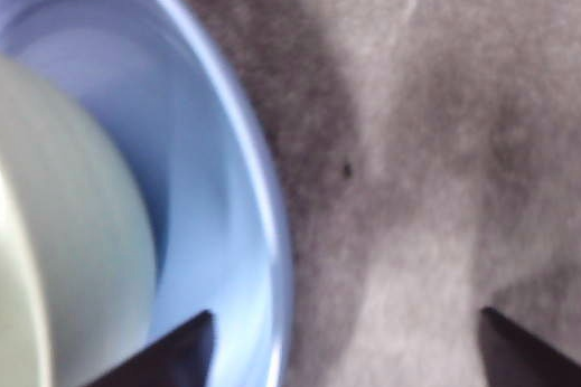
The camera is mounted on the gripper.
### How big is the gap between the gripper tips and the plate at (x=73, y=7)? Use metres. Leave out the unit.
0.140

